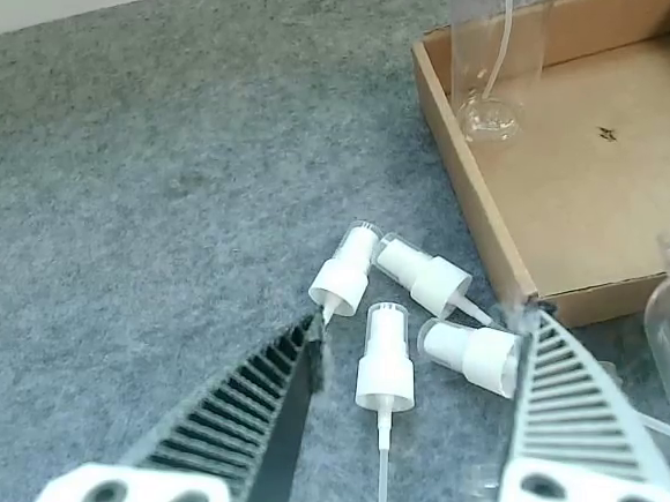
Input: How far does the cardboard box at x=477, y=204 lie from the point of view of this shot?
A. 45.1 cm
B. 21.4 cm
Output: B.
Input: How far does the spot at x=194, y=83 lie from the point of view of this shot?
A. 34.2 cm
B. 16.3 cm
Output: A.
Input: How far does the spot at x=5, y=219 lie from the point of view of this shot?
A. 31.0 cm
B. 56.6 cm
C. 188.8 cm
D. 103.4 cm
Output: A.
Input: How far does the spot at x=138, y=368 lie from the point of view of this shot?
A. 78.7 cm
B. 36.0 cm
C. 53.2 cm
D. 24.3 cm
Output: D.
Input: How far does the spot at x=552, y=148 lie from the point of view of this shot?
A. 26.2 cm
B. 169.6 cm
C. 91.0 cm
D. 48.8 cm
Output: A.
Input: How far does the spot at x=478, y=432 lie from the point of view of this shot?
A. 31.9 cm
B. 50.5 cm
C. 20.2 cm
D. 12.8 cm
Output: C.
